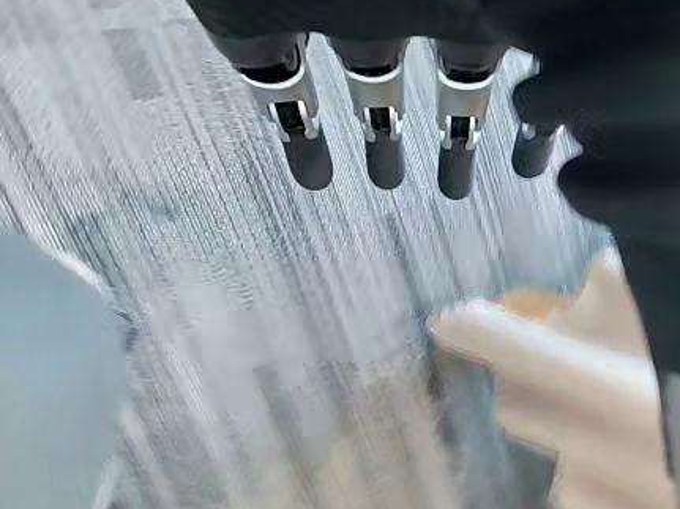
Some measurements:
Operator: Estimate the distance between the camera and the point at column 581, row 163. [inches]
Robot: ~2.5 inches
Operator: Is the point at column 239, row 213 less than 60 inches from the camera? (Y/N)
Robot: Y
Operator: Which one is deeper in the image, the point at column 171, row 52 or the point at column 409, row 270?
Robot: The point at column 409, row 270
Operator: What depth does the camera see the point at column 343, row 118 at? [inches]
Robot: ~25.9 inches
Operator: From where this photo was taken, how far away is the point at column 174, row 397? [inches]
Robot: ~25.4 inches
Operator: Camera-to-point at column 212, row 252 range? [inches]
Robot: ~25.0 inches
